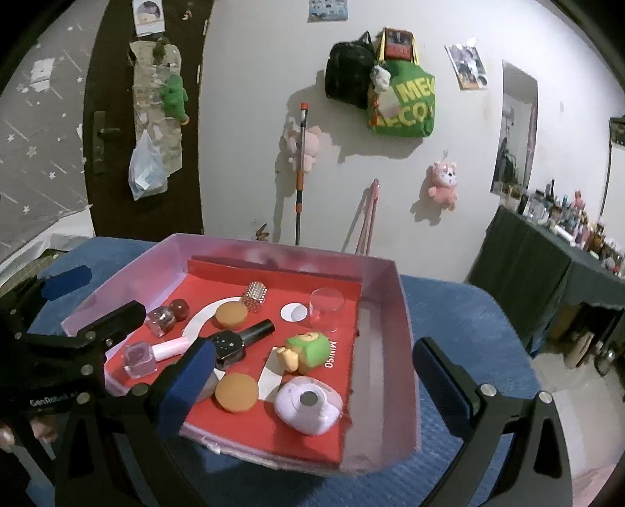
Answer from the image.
1. An instruction says 'move ___ from the green figurine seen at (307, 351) to reach the red liner' in the camera's view. Which word would make it wrong, right or left? Answer in JSON.
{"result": "right"}
2. Pushing the red liner from its left side in the image, would it travel toward the middle or the edge of the photo? Answer in JSON.
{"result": "the middle"}
3. If the rule is 'grab the green figurine unless it is closer to the camera than the red liner', should the green figurine be grabbed? Answer in JSON.
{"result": "no"}
4. Would a stick that only spans the distance from the camera to the green figurine be long enough to touch the red liner from the camera? Answer in JSON.
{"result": "no"}
